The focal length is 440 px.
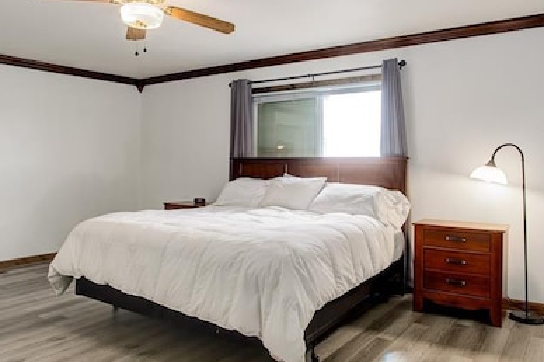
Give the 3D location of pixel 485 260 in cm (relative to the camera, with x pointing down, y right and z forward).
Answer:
(58, 158, 329)

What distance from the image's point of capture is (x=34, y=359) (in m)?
2.74

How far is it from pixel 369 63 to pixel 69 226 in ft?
13.8

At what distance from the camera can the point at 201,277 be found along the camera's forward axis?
2608 mm

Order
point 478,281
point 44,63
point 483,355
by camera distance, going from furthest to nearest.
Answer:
point 44,63 > point 478,281 > point 483,355

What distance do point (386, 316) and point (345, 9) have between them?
7.93ft

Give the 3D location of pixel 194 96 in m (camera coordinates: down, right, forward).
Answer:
(-1.13, -1.03, 5.81)

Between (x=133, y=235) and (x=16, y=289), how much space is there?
1964 millimetres

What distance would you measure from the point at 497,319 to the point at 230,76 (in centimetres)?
383

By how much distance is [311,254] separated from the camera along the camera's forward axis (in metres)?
2.57

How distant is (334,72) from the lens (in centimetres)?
457

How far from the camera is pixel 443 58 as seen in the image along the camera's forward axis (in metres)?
3.95

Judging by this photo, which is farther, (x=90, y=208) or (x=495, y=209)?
(x=90, y=208)

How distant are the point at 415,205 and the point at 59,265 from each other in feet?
10.1

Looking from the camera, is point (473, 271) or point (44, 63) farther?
point (44, 63)

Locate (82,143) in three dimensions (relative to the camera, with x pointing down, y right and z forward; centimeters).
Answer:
(-49, -248, 576)

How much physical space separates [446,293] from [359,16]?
7.53 feet

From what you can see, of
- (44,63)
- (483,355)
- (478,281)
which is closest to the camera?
(483,355)

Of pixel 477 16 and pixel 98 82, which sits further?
pixel 98 82

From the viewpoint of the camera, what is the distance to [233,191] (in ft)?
15.6

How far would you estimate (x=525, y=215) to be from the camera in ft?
11.3

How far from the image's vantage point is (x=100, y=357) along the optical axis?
2787mm

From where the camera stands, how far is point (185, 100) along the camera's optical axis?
19.4 feet
